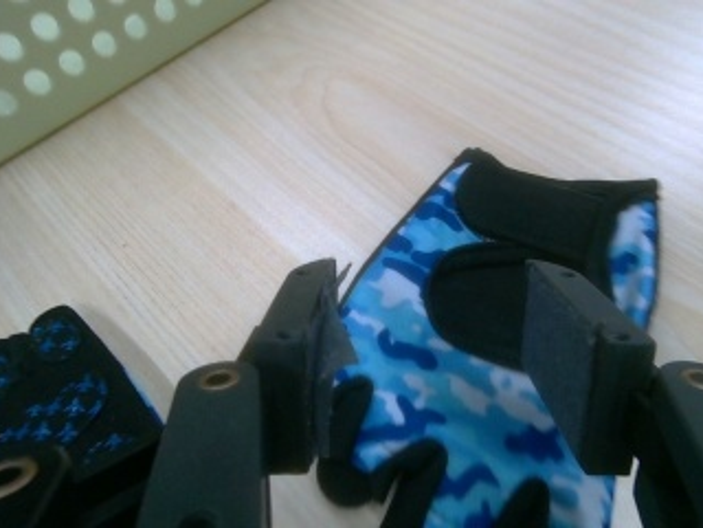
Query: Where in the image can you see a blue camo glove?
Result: 471,364
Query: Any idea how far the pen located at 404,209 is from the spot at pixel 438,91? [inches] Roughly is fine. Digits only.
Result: Not in frame
